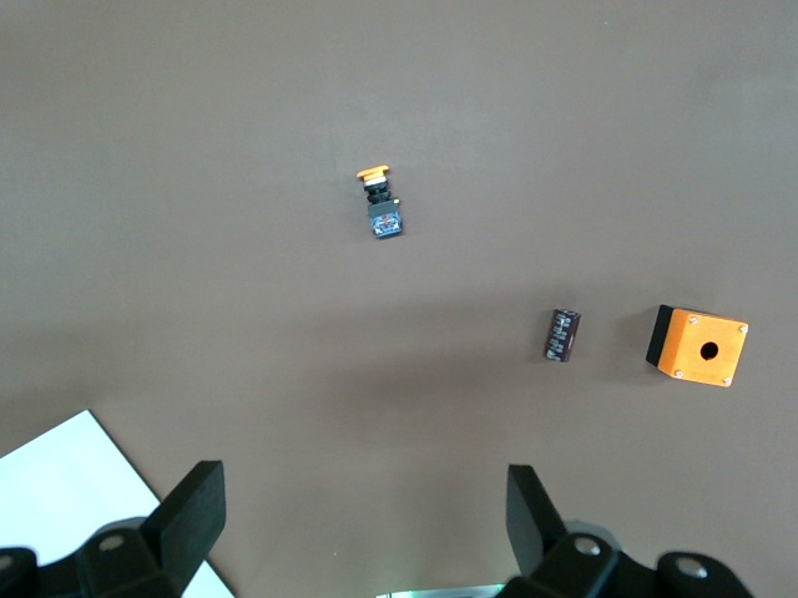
Query: Tell me whether the jaws would still fall short of the orange-capped button once pushed 30 cm along their axis. (yes/no)
Result: yes
Query: Which vertical way does the arm shift, in its camera's picture, to aim straight at the orange-capped button? Answer in a sentence.
Result: Head up to aim at the orange-capped button.
